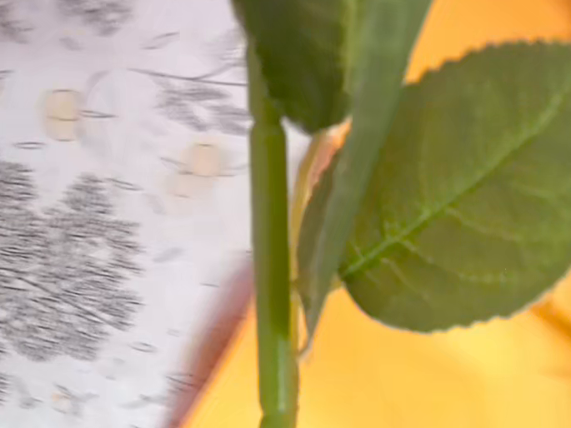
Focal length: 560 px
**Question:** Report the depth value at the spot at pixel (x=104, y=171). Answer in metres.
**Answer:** Roughly 0.185 m.

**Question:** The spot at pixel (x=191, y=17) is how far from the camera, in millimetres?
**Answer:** Roughly 192 mm.

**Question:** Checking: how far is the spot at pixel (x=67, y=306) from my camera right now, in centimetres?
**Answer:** Roughly 18.3 cm.

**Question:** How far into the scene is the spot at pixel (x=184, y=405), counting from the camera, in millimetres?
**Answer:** Roughly 197 mm.

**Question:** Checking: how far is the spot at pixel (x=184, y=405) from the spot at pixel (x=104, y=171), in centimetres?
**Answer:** Roughly 8.2 cm.

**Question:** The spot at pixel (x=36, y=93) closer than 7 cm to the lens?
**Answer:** No.

